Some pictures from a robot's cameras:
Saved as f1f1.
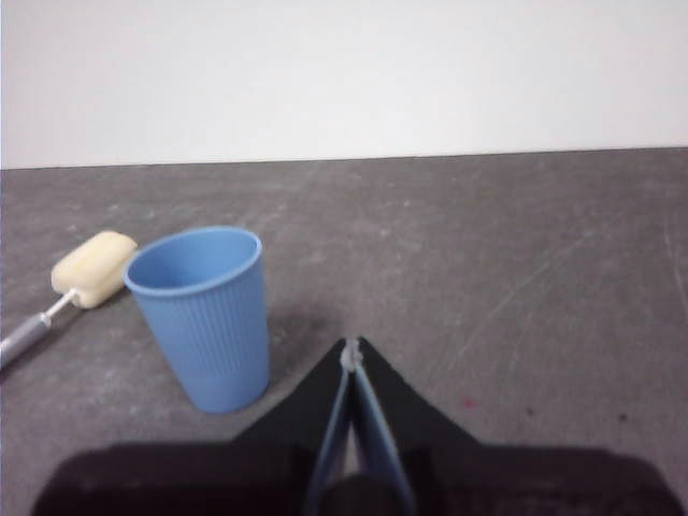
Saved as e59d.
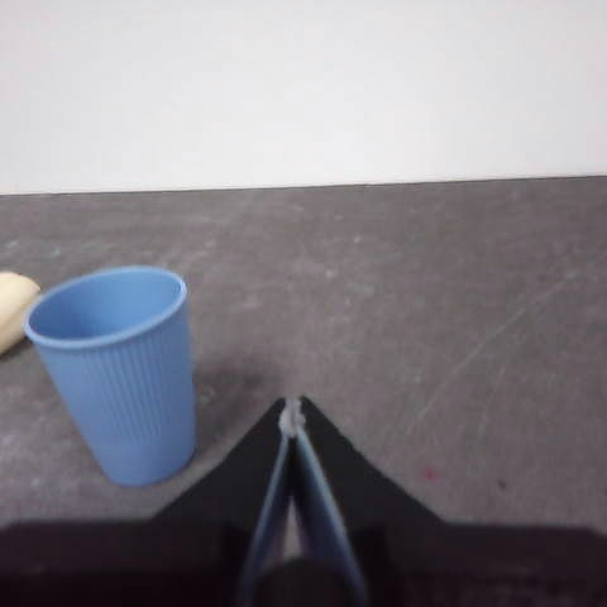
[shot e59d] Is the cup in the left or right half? left
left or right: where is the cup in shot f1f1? left
